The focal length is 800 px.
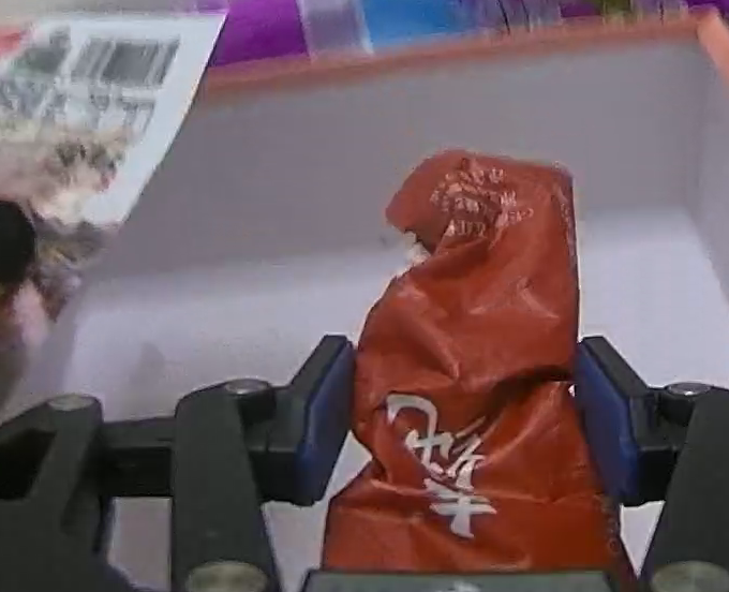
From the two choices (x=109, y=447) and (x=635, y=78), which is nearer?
(x=109, y=447)

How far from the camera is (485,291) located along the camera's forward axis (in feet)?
0.484

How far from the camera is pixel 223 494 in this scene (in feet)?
0.251

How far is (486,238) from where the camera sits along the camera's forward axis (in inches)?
6.11

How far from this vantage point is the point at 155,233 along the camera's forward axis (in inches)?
15.87

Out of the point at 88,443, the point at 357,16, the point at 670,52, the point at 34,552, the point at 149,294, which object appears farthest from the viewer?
the point at 357,16

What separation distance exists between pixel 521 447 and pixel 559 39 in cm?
24.8

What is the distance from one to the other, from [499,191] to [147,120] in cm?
11.2

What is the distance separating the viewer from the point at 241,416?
0.327 feet

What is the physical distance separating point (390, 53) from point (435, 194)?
0.180 m

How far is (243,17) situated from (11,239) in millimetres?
362

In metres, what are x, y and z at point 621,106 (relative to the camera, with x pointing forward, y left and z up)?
(0.344, -0.117, 0.085)

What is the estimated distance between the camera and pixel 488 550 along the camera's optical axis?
0.374 feet

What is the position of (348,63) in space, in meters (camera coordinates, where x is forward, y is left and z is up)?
(0.329, 0.008, 0.098)

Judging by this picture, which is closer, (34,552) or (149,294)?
(34,552)

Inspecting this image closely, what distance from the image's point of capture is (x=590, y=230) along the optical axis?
39.4cm

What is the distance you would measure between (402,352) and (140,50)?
155 mm

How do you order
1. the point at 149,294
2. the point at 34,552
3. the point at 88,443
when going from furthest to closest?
the point at 149,294, the point at 88,443, the point at 34,552

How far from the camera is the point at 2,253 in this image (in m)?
0.166

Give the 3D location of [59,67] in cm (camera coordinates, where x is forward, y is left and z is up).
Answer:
(23.5, 10.0, 6.9)

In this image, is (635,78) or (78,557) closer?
(78,557)

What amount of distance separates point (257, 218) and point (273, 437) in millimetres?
306

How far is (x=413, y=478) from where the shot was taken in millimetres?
123
